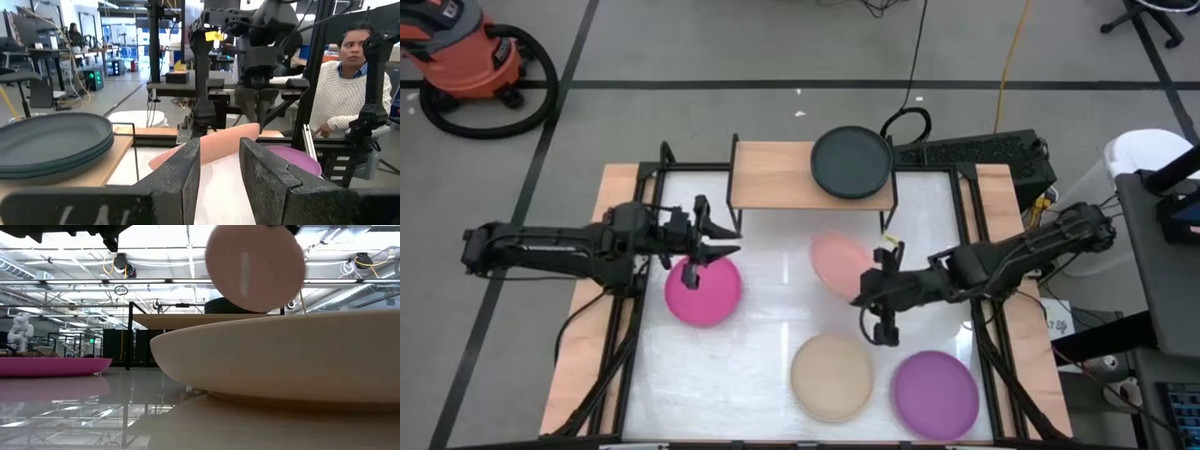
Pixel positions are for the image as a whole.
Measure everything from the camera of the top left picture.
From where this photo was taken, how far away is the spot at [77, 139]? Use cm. 37.6 cm.
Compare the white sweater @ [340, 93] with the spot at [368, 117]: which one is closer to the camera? The spot at [368, 117].
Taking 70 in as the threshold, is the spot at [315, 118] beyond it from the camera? No.
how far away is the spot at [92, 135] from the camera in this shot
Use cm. 38.2 cm.
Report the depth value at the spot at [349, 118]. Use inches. 42.0 in.
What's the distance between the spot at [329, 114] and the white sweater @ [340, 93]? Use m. 0.130 m.
